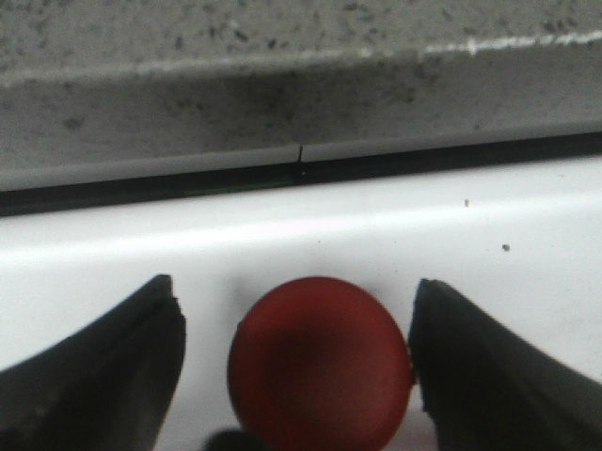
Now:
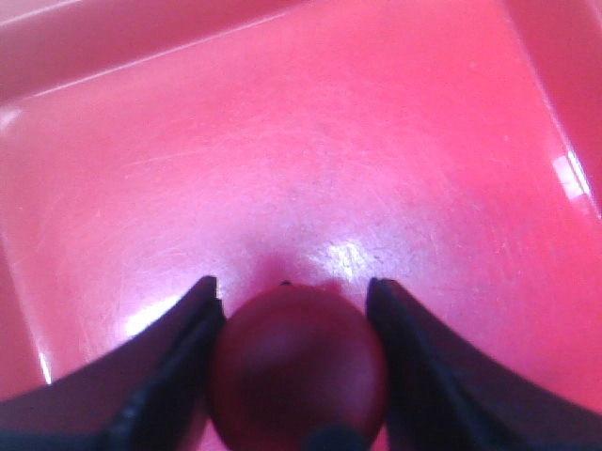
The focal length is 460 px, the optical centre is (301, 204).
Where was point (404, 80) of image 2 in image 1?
out of view
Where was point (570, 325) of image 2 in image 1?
out of view
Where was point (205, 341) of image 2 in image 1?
on the gripper
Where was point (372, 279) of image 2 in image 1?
on the gripper
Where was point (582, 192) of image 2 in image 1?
out of view
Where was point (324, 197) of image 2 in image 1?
out of view
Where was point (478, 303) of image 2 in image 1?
out of view
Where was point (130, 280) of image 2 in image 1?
out of view
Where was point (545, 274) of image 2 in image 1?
out of view
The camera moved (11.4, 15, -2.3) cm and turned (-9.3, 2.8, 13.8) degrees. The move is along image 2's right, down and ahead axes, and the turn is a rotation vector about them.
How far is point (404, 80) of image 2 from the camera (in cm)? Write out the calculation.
Same point in image 1: out of view, so can't triangulate
Depth by eye ≈ 18.8 cm
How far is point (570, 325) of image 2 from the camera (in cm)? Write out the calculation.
Same point in image 1: out of view, so can't triangulate
Depth by eye ≈ 17.5 cm
